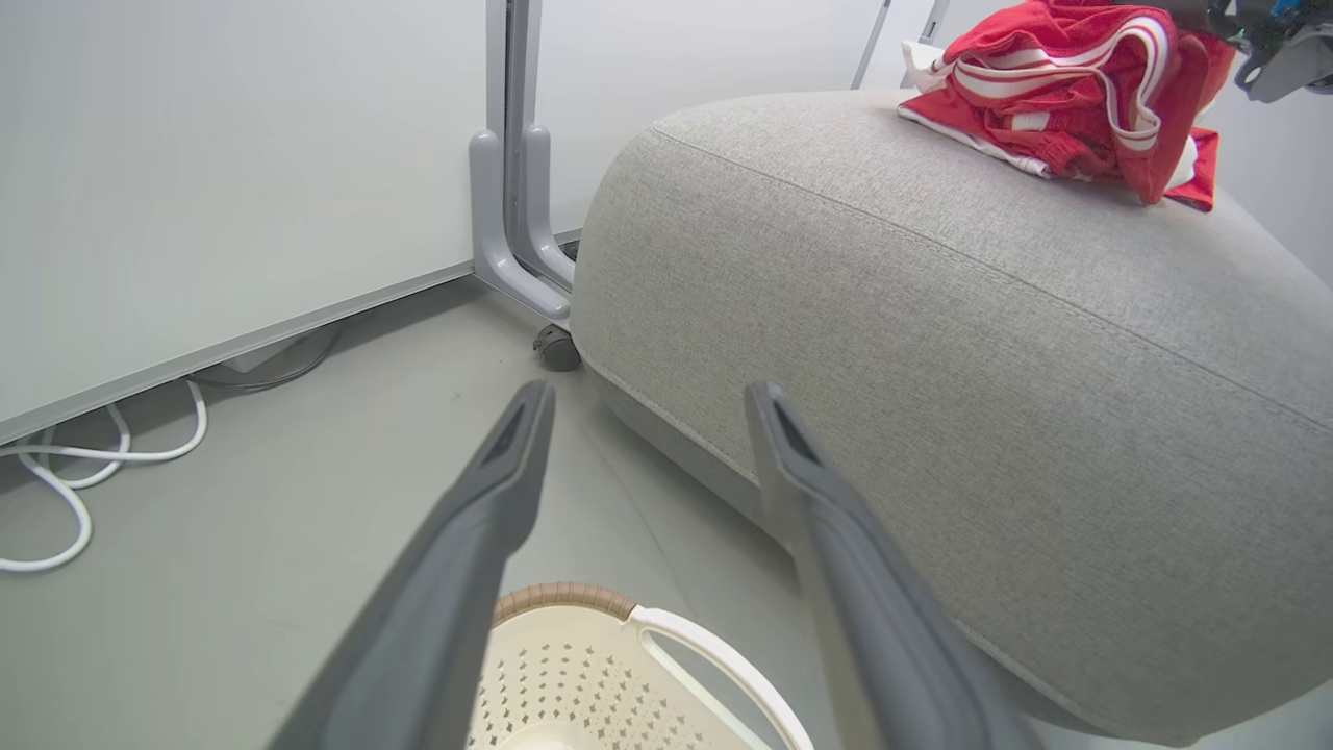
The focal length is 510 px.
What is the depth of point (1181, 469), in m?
0.231
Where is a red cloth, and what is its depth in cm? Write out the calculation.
Position in the image: (1080, 84)
Endpoints: (969, 31), (1191, 128)
Span in the image = √((1191 − 969)² + (128 − 31)²) = 242 px
Real span ≈ 14.6 cm
Depth = focal length × real span / span in the image = 510 × 14.6 / 242 = 30.8 cm
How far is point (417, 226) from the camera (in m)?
0.571
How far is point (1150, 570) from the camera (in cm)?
24.6
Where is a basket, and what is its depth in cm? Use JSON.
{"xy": [585, 689], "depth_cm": 31.1}
